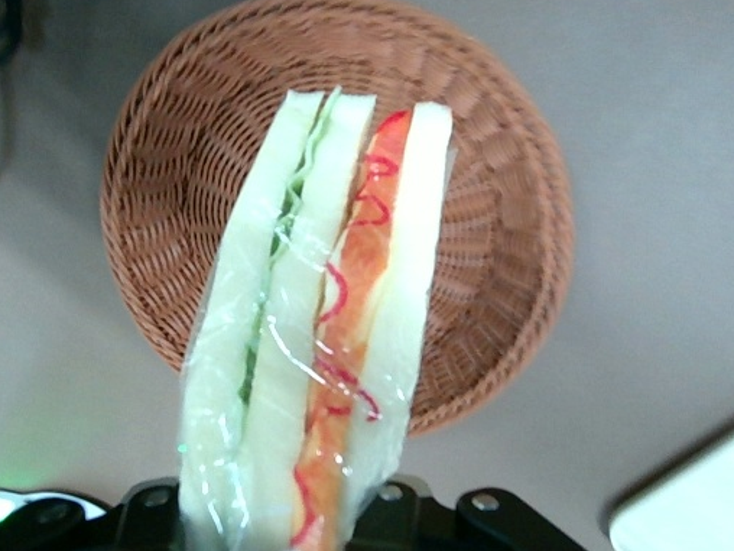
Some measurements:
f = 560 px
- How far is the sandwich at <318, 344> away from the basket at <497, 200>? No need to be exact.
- roughly 26 cm
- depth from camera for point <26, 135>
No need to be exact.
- roughly 40 cm
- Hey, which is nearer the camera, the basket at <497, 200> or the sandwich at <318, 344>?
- the sandwich
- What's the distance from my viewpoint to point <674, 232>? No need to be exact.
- roughly 37 cm
